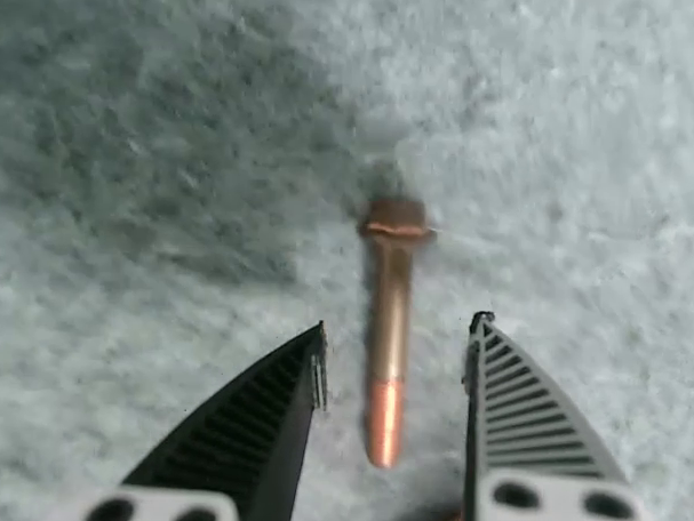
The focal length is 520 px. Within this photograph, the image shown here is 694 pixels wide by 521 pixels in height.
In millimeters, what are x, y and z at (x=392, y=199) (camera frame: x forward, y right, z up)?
(141, 12, 17)

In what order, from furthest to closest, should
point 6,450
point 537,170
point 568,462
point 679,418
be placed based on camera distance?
point 679,418, point 537,170, point 6,450, point 568,462

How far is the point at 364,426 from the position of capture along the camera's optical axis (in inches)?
5.82

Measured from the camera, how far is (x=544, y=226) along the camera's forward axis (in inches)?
6.14

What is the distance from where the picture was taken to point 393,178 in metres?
0.140

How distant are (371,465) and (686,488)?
12.9cm

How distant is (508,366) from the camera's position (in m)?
0.107

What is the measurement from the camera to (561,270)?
0.160 m

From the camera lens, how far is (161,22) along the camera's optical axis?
11.9 centimetres

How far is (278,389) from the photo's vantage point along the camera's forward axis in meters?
0.107

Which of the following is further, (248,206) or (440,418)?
(440,418)

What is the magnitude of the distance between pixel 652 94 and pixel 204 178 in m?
0.138

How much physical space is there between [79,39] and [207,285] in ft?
0.202

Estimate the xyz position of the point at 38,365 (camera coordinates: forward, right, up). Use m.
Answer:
(0.122, -0.072, -0.024)

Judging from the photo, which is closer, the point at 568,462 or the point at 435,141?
the point at 568,462

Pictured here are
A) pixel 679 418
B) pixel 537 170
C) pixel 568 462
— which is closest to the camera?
pixel 568 462

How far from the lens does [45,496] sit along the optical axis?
12.6 cm

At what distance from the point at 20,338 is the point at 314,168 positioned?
0.263ft

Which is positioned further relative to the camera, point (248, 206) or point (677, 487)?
point (677, 487)

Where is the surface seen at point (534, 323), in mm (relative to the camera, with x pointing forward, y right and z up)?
(160, 58, -20)

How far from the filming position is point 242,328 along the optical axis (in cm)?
13.4

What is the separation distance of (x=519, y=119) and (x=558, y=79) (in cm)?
1.7
